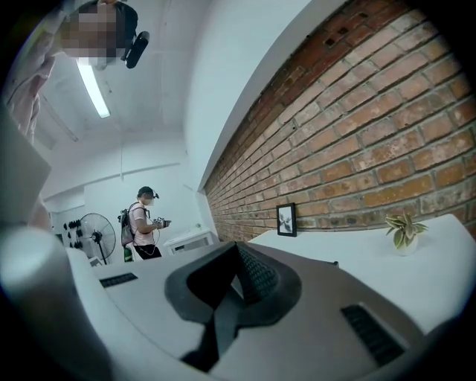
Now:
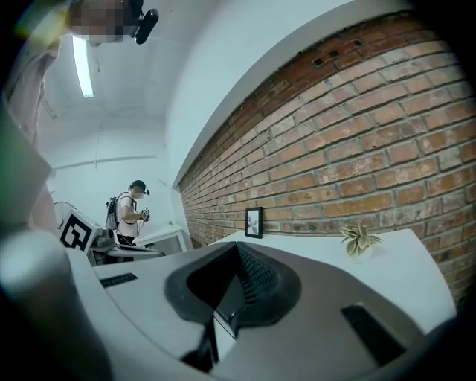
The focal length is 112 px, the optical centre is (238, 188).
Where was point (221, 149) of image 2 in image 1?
[243, 147]
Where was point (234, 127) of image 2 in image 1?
[254, 123]
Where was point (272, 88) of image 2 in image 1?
[288, 77]
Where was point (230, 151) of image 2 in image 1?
[253, 148]
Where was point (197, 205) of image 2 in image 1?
[224, 206]
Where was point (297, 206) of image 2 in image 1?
[333, 198]
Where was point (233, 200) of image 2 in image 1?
[262, 198]
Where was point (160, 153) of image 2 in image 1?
[182, 160]
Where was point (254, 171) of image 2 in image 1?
[282, 165]
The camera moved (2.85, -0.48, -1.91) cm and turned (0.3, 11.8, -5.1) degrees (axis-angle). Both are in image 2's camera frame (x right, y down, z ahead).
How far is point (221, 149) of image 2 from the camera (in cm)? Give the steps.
Match in image 1: (243, 147)
Lens distortion: small
Without the rotation = (243, 147) rotated by (-0.3, -11.8, 5.1) degrees = (223, 147)
Disparity in x = 223 - 221 = 2 px, too small to triangulate
Depth by eye: about 75.8 cm
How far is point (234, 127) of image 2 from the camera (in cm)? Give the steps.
Match in image 1: (254, 123)
Lens distortion: too large to triangulate
Depth by eye: about 62.6 cm
